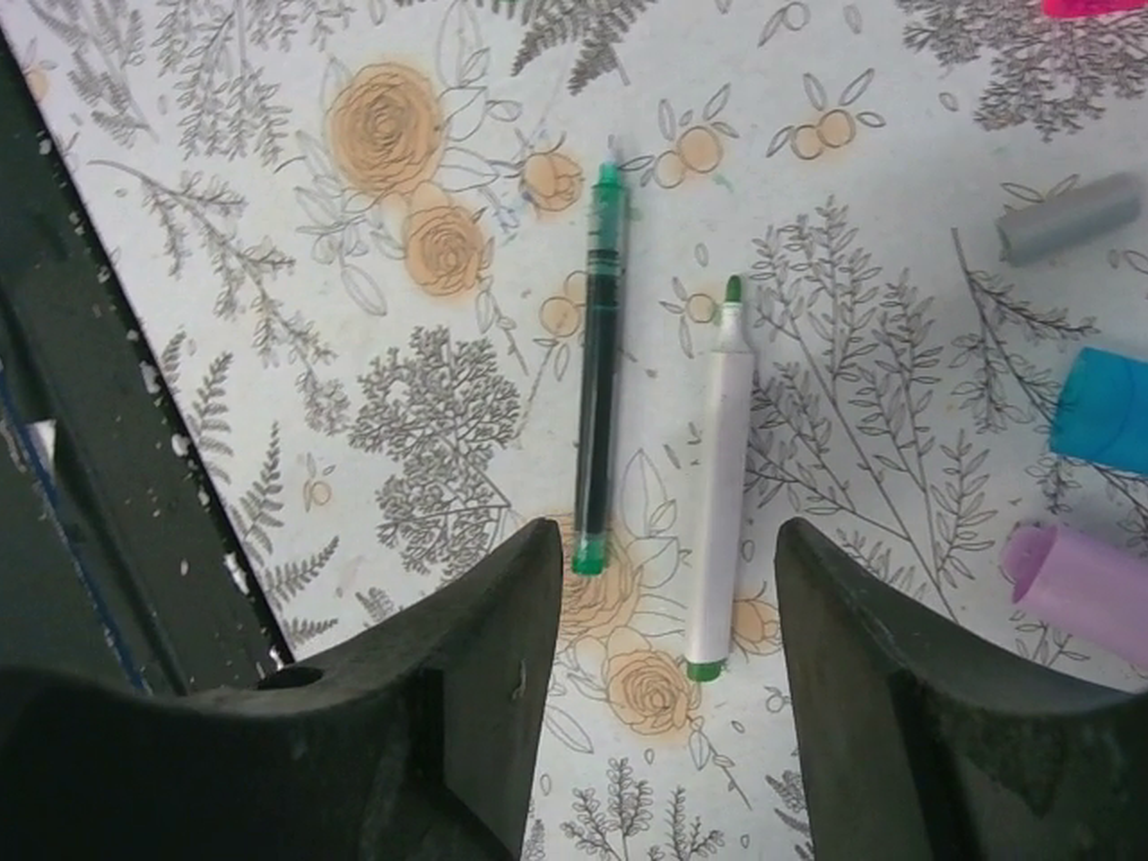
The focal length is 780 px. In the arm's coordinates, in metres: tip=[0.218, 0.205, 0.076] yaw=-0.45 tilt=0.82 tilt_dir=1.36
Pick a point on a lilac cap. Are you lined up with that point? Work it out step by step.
Lilac cap: pixel (1125, 605)
Spot straight below the gripper: (730, 483)
Gap right in the image ≈ 0.097 m
Gap up in the image ≈ -0.024 m
Image right, in the arm's axes = (cos(yaw), sin(yaw)) = (cos(-0.45), sin(-0.45)) = (0.900, -0.435)
Image up, in the arm's axes = (-sin(yaw), cos(yaw)) = (0.435, 0.900)
Move = gap right × image right + gap up × image up = 0.097 × (0.900, -0.435) + (-0.024) × (0.435, 0.900) = (0.077, -0.064) m
New position = tip + move = (0.218, 0.205) + (0.077, -0.064) = (0.295, 0.141) m
Distance to move = √(0.077² + (-0.064)²) = 0.100 m
Lined up (within 0.02 m)? 0.100 ≥ 0.02, so no
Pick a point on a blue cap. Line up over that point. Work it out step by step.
Blue cap: pixel (1136, 411)
Spot straight below the gripper: (730, 483)
Gap right in the image ≈ 0.098 m
Gap up in the image ≈ 0.022 m
Image right, in the arm's axes = (cos(yaw), sin(yaw)) = (cos(-0.45), sin(-0.45)) = (0.900, -0.435)
Image up, in the arm's axes = (-sin(yaw), cos(yaw)) = (0.435, 0.900)
Move = gap right × image right + gap up × image up = 0.098 × (0.900, -0.435) + 0.022 × (0.435, 0.900) = (0.098, -0.023) m
New position = tip + move = (0.218, 0.205) + (0.098, -0.023) = (0.316, 0.182) m
Distance to move = √(0.098² + (-0.023)²) = 0.101 m
Lined up to begin with (within 0.02 m)? 0.101 ≥ 0.02, so no
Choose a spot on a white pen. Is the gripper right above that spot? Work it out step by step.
White pen: pixel (729, 402)
Spot straight below the gripper: (730, 483)
Gap right in the image ≈ -0.001 m
Gap up in the image ≈ 0.023 m
Image right, in the arm's axes = (cos(yaw), sin(yaw)) = (cos(-0.45), sin(-0.45)) = (0.900, -0.435)
Image up, in the arm's axes = (-sin(yaw), cos(yaw)) = (0.435, 0.900)
Move = gap right × image right + gap up × image up = -0.001 × (0.900, -0.435) + 0.023 × (0.435, 0.900) = (0.009, 0.021) m
New position = tip + move = (0.218, 0.205) + (0.009, 0.021) = (0.227, 0.226) m
Distance to move = √(0.009² + 0.021²) = 0.023 m
Lined up (within 0.02 m)? 0.023 ≥ 0.02, so no
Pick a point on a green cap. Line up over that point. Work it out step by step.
Green cap: pixel (698, 671)
Spot straight below the gripper: (730, 483)
Gap right in the image ≈ -0.009 m
Gap up in the image ≈ -0.054 m
Image right, in the arm's axes = (cos(yaw), sin(yaw)) = (cos(-0.45), sin(-0.45)) = (0.900, -0.435)
Image up, in the arm's axes = (-sin(yaw), cos(yaw)) = (0.435, 0.900)
Move = gap right × image right + gap up × image up = -0.009 × (0.900, -0.435) + (-0.054) × (0.435, 0.900) = (-0.032, -0.045) m
New position = tip + move = (0.218, 0.205) + (-0.032, -0.045) = (0.186, 0.160) m
Distance to move = √((-0.032)² + (-0.045)²) = 0.055 m
Lined up to begin with (within 0.02 m)? 0.055 ≥ 0.02, so no
